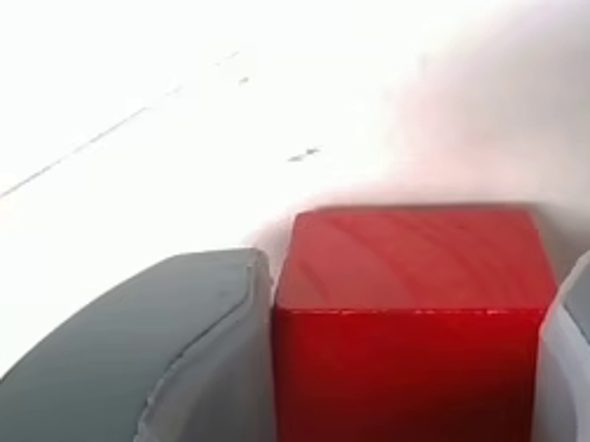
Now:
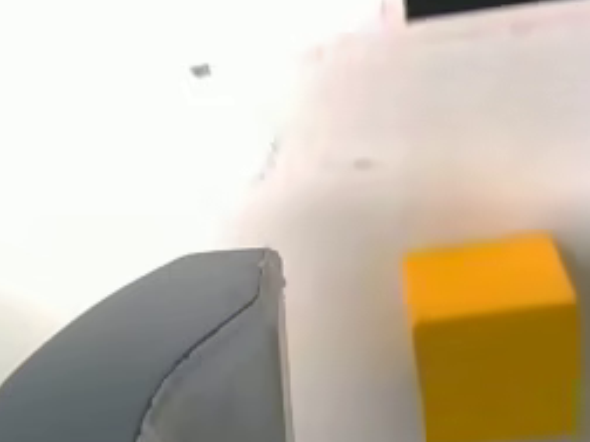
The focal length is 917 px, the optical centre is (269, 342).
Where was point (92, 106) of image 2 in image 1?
[356, 27]
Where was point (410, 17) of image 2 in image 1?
out of view
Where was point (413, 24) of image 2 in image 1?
out of view
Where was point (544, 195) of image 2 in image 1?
out of view
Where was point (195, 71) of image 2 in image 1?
out of view
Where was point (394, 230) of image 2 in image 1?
out of view
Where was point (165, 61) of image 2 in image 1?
out of view
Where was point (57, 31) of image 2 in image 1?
out of view
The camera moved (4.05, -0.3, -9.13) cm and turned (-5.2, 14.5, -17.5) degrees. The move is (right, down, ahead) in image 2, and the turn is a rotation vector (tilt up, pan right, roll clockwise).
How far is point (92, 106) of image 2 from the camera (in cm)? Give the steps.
Match in image 1: (356, 27)
Lens distortion: small
Corrected for the turn = (356, 27) rotated by (5.2, -14.5, 17.5) degrees = (232, -60)
Parallax in y = -60 - 106 = -166 px
Pixels from centre = -60 - 342 = -402 px
Depth = (focal length * move down - pixels from centre * move ahead) / parallax = (917 * (-0.3) - (-402) * (-9.13)) / (-166) = (-275.1 - 3670.26) / (-166) = -3945.36 / (-166) = 23.8 cm
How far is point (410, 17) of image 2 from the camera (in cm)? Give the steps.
Match in image 1: out of view, so can't triangulate
Depth by eye ≈ 22.2 cm
